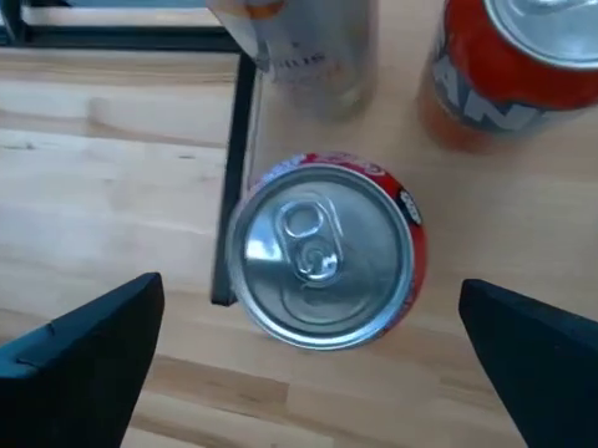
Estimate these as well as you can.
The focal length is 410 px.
Operator: When you look at this photo, can you tell me which of the two, the spot at (109, 285) or the spot at (270, 326), is positioned farther away from the camera that took it?
Robot: spot at (109, 285)
Operator: For this image, determine the depth of the spot at (385, 327). In m, please. Leave out the unit.
Robot: 0.118
Operator: camera to the red can at pixel (327, 264) distance pls
In m, please. Leave out the unit.
Robot: 0.118
Operator: Camera-to-spot at (116, 199) range? In m, please. Leave out the unit.
Robot: 0.436
Operator: Compute the depth of the spot at (515, 248) in camera coordinates. In m, please. Leave out the unit.
Robot: 0.222
Operator: what is distance of the spot at (325, 253) to the camera
In m, please. Leave out the unit.
Robot: 0.118
Operator: how far away is the spot at (207, 82) from the camera in this shot
In m, please. Leave out the unit.
Robot: 0.413
